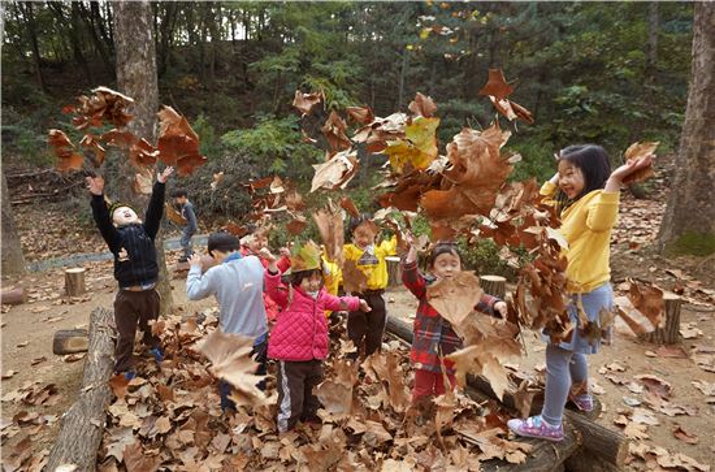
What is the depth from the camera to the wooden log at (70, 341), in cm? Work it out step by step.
Edges: (52, 341), (88, 341)
Real size parallel to the image plane ~ 38.0 cm
Size in pixels = 88 - 52 = 36 px
Focal length ~ 430 px
Distance = focal length * real size / size in pixels = 430 * 38.0 / 36 = 453.9 cm
